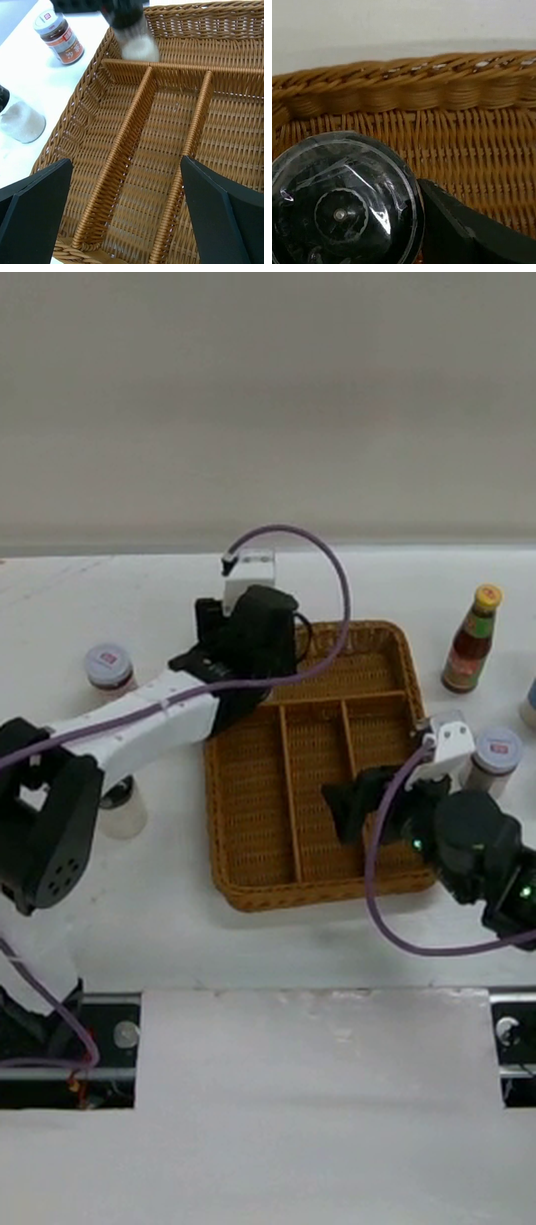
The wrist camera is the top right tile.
Say the depth of pixel 501,102. [centimetres] Use a full sentence.
=> The camera is separated from pixel 501,102 by 27.2cm.
depth from camera for pixel 366,108
[centimetres] Use a full sentence.
=> Looking through the camera, pixel 366,108 is about 25.8cm away.
In terms of depth, which comes first from the camera: pixel 384,9 or pixel 314,125? Use a full sentence.
=> Of pixel 314,125 and pixel 384,9, the one nearer the lens is pixel 314,125.
How far apart, point to point, are pixel 292,35 and pixel 314,125? [centimetres] Use a full sentence.
=> Measured in 3D, the distance from pixel 292,35 to pixel 314,125 is 8.1cm.
